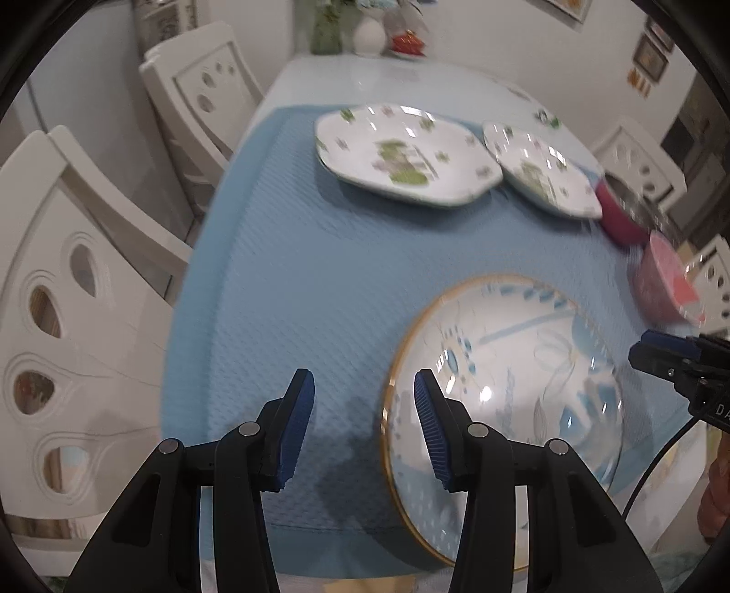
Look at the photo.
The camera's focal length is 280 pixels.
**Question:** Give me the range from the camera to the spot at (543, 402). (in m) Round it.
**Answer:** The distance from the camera to the spot at (543, 402) is 0.16m.

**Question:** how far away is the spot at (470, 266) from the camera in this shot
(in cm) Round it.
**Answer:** From the lens, the spot at (470, 266) is about 21cm away.

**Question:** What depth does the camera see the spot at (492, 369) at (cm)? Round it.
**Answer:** The spot at (492, 369) appears at a camera distance of 17cm.

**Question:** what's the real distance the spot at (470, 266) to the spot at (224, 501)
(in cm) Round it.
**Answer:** The 3D distance between the spot at (470, 266) and the spot at (224, 501) comes to 22cm.

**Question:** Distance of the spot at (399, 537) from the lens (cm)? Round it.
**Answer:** Along the camera's viewing axis, the spot at (399, 537) is 12cm out.

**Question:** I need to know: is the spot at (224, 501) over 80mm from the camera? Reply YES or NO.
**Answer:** NO

